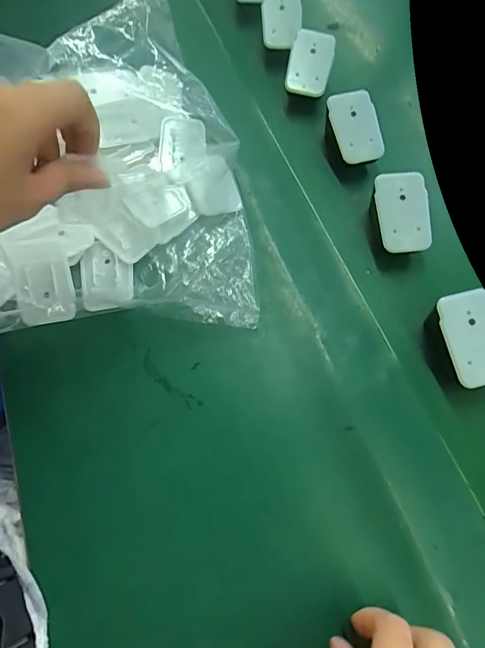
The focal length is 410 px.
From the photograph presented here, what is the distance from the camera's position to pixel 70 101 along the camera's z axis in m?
0.202

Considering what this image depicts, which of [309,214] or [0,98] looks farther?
[309,214]

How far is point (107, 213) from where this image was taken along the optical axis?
1.158 ft

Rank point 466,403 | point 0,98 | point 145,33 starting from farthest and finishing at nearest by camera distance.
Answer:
point 145,33, point 466,403, point 0,98

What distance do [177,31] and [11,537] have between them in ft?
2.127

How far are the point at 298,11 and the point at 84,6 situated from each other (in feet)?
0.704

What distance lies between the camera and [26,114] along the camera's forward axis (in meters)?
0.193

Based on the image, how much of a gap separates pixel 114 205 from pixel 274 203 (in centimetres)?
14.2

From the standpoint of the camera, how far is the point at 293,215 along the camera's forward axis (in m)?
0.368

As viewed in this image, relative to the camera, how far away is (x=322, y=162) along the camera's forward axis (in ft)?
1.335

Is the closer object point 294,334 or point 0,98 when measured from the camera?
point 0,98

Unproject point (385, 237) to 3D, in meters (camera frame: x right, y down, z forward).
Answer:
(0.117, -0.071, 0.336)

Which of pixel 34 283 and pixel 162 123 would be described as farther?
pixel 162 123

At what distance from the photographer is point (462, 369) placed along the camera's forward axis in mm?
295

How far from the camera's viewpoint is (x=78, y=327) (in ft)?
1.097

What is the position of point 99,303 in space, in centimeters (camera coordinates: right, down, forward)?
(-11.8, -1.7, 33.6)

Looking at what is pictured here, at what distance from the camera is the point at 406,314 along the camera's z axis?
13.45 inches

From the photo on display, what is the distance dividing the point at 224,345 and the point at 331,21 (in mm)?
396

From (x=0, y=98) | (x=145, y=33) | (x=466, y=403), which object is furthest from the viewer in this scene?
(x=145, y=33)

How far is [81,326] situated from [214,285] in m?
0.116

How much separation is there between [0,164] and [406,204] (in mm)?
292

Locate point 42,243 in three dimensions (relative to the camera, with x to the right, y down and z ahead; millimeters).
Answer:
(-165, -66, 335)

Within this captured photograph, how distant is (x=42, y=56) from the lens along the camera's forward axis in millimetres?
326
